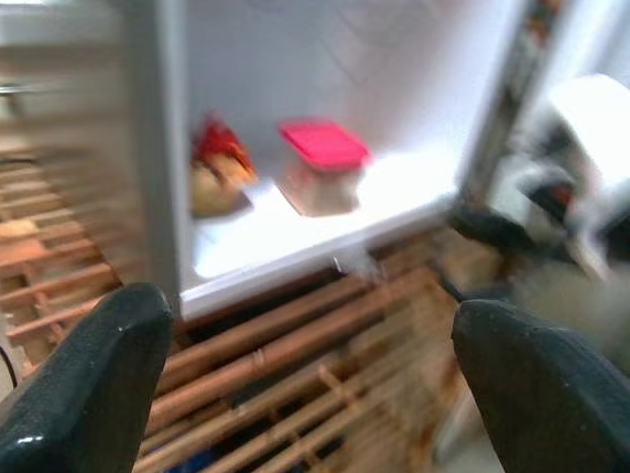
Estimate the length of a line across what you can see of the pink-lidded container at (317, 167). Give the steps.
Real span ≈ 7.3 cm
Edges: (287, 166), (361, 169)
Span in the image = √((361 − 287)² + (169 − 166)²) = 74 px
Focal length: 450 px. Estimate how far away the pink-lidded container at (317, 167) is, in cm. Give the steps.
Distance from the camera = focal length × real span ÷ span in the image = 450 × 7.3 ÷ 74 = 44.4 cm
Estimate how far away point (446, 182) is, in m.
0.54
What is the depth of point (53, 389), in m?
0.06
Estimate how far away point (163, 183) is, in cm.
27.7
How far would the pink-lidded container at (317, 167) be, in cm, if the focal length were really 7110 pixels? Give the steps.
Distance from the camera = focal length × real span ÷ span in the image = 7110 × 7.3 ÷ 74 = 701.4 cm
